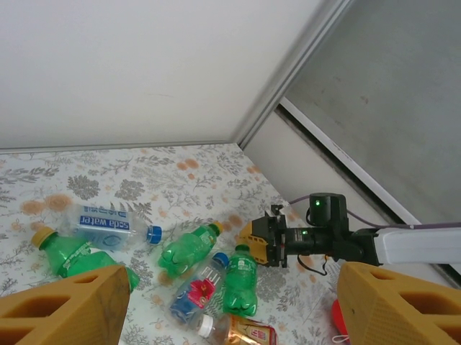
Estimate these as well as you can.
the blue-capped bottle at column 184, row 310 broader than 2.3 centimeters Yes.
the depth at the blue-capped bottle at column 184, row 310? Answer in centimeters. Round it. 42 centimeters.
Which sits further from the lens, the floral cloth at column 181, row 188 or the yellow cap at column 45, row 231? The floral cloth.
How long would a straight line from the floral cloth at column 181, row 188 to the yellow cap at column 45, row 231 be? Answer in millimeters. 328 millimeters.
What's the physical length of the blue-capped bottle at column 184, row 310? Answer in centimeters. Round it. 15 centimeters.
